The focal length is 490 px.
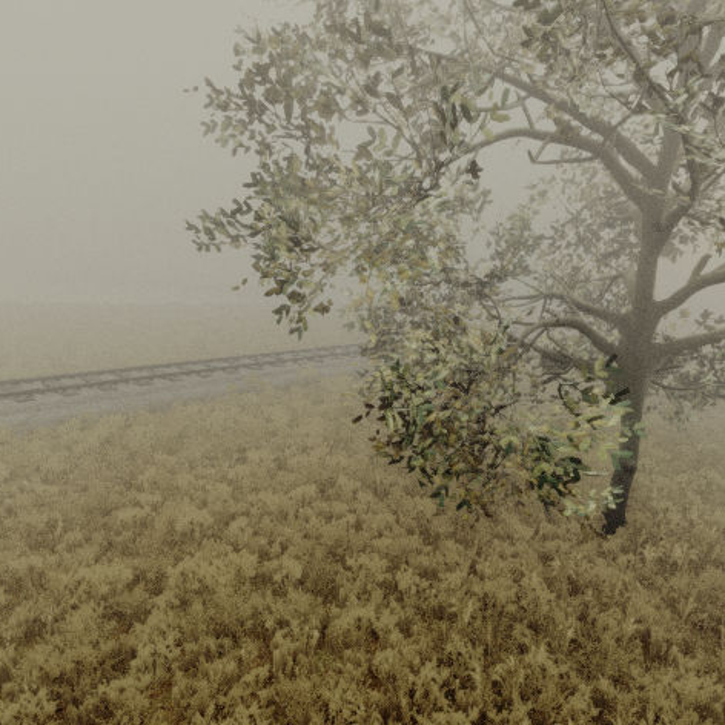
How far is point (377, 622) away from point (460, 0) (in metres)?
11.2

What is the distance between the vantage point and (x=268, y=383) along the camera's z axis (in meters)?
18.2

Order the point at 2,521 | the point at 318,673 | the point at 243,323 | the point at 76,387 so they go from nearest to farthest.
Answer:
the point at 318,673
the point at 2,521
the point at 76,387
the point at 243,323

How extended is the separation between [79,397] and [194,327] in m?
16.0

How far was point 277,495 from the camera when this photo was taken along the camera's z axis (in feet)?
31.8

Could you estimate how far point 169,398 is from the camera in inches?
647

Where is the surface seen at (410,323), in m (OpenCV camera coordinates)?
(1.35, -1.05, 13.12)

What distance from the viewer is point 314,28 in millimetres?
9986

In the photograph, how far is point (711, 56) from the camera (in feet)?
23.6

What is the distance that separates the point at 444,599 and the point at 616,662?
235 cm

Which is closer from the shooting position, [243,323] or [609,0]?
[609,0]

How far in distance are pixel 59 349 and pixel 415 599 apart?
22077 mm

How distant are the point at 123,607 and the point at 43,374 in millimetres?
14379

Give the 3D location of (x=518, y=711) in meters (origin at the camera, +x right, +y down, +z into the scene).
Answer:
(1.67, 3.70, 5.12)

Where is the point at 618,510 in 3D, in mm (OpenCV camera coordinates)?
(5084, 2937, 9334)

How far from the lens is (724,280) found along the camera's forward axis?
25.7ft

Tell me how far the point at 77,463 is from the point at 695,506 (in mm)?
13200

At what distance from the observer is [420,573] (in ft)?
27.1

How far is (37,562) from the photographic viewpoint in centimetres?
773

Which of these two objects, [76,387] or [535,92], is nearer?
[535,92]

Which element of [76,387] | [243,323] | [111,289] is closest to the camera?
[76,387]

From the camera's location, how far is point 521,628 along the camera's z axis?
20.2 ft

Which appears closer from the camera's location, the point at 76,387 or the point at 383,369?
the point at 383,369
